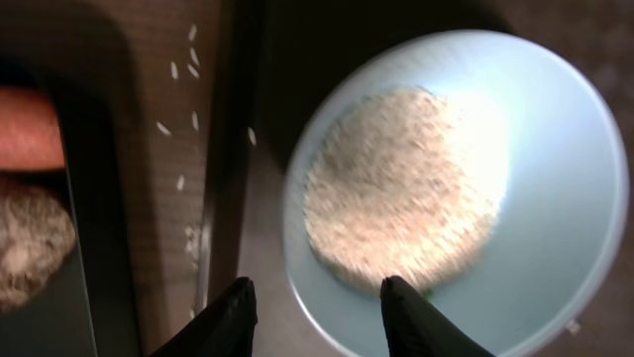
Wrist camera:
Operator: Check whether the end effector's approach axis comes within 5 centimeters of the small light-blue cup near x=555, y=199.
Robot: no
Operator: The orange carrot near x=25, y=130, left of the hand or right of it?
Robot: left
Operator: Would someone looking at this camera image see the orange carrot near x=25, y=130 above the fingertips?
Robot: yes
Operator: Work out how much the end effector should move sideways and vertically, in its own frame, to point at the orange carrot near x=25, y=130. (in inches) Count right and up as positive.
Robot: [-3.7, 1.6]
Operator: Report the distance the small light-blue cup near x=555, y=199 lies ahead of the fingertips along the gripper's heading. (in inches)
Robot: 1.5
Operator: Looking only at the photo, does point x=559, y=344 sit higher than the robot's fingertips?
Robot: no
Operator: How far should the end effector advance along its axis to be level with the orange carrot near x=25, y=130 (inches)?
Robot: 1.1
